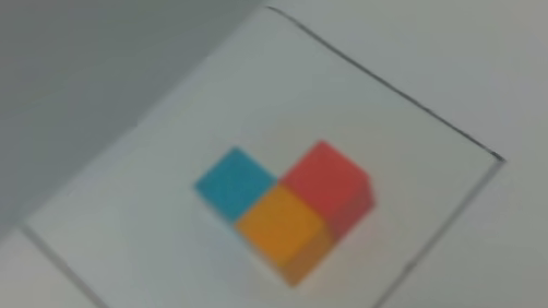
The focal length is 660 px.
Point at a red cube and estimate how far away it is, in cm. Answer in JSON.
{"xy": [326, 179], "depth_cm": 41.5}
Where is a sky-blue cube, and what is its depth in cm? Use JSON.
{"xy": [237, 179], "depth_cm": 43.1}
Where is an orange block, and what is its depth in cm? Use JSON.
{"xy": [283, 228], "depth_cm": 40.3}
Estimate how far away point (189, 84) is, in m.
0.525
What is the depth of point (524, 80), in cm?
46.4
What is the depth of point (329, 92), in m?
0.494
